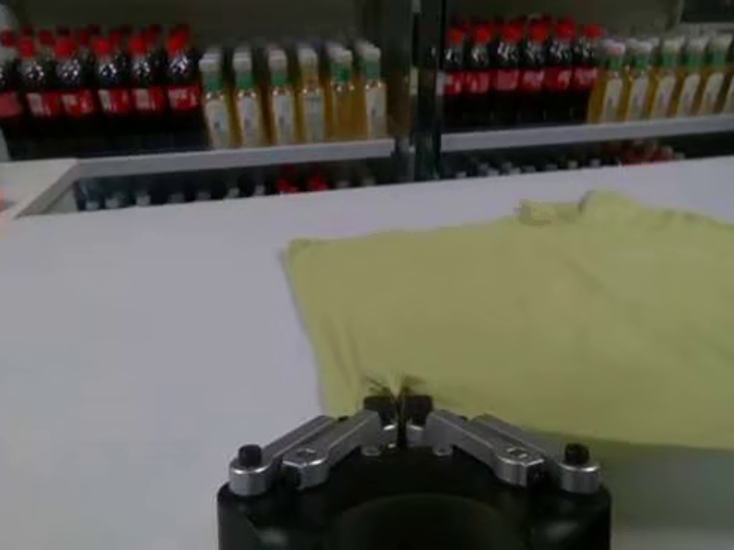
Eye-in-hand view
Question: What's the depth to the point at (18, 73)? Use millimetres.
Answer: 1000mm

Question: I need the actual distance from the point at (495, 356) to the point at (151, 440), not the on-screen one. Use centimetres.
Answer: 25.4cm

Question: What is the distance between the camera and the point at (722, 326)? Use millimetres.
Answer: 417mm

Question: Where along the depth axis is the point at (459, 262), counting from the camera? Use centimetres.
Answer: 51.4cm

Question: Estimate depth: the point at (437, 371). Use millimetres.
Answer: 368mm

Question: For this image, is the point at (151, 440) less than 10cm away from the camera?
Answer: No

